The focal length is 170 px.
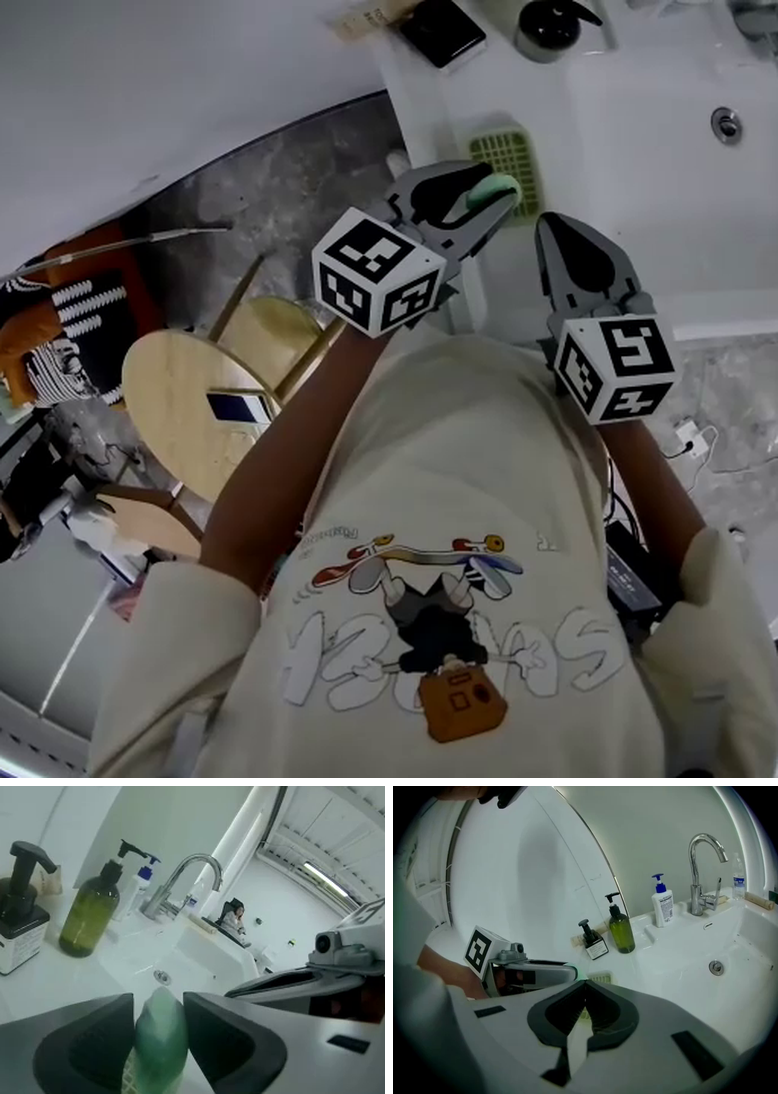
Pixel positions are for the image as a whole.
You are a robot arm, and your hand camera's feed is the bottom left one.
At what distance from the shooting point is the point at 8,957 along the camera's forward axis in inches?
4.28

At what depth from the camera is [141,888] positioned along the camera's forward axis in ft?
1.125

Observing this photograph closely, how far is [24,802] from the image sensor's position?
0.322 feet

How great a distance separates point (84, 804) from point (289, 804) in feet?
10.508

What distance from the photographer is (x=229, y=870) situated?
2.614 m

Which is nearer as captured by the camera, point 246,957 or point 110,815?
point 110,815

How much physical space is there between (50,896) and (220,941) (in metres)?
0.781

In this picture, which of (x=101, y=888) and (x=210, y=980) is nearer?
(x=101, y=888)

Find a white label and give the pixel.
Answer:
[3, 951]

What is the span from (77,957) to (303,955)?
5.161 metres

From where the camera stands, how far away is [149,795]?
1.062 ft

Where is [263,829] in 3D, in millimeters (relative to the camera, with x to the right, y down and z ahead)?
(1364, -1929, 2644)

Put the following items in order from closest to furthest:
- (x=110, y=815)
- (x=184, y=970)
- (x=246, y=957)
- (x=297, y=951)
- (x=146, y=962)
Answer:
(x=110, y=815) < (x=146, y=962) < (x=184, y=970) < (x=246, y=957) < (x=297, y=951)

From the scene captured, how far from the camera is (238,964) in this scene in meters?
0.773

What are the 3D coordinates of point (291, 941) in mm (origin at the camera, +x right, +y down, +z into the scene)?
(2571, 86, 4273)

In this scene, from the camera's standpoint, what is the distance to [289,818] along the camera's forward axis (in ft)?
7.969

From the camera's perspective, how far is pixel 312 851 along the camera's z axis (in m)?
2.810

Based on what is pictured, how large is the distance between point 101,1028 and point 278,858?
4.686 meters
